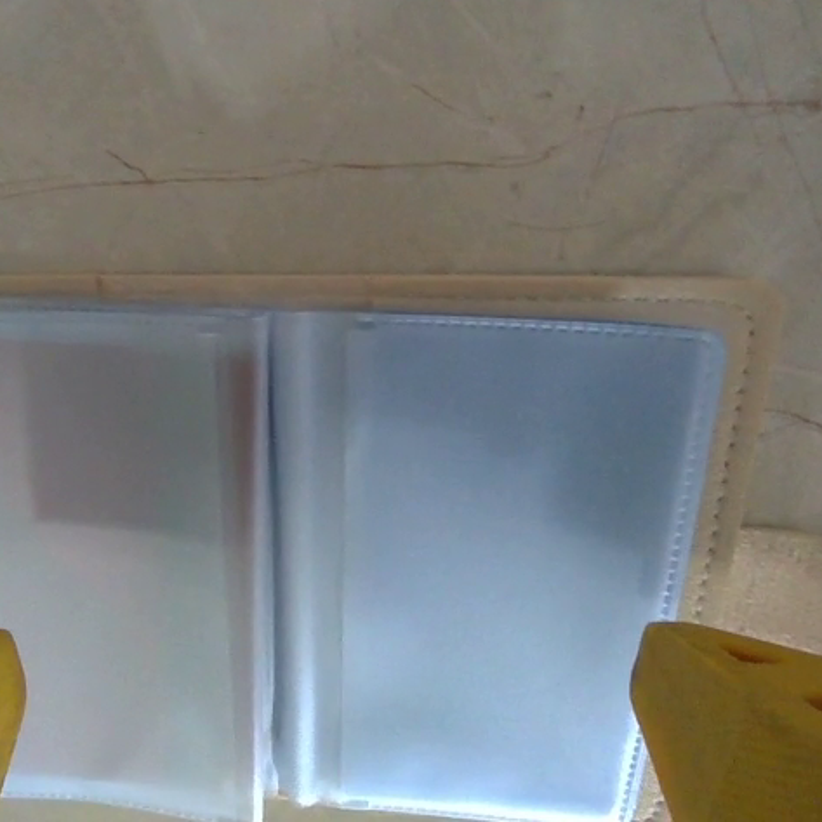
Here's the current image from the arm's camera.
Prompt: What horizontal-and-vertical displacement aligns the gripper with the holder seen at x=289, y=544?
Response: Left: 0.6cm, then up: 0.2cm.

Prompt: What forward advance puts the fingertips level with the holder seen at x=289, y=544?
Response: 2.4cm.

